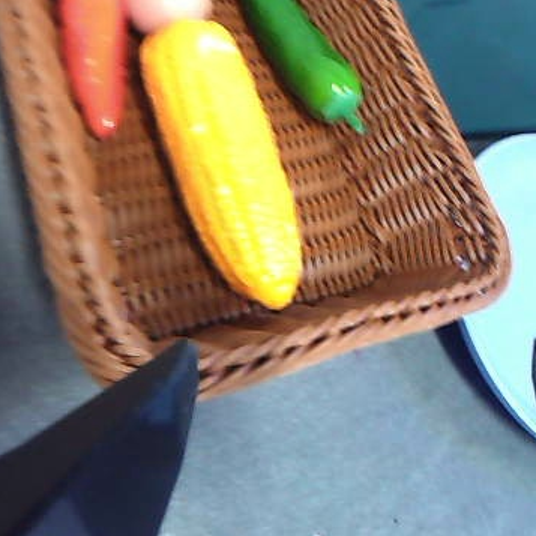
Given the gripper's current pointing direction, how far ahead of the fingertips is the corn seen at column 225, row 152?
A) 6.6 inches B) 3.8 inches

A

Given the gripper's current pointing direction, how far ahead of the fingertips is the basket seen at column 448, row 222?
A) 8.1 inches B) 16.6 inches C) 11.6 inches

A

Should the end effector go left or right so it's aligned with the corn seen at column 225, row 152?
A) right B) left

B

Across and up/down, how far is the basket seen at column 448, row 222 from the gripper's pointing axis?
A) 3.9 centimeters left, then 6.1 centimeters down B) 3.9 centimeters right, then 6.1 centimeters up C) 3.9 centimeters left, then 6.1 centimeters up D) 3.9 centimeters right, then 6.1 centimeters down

D

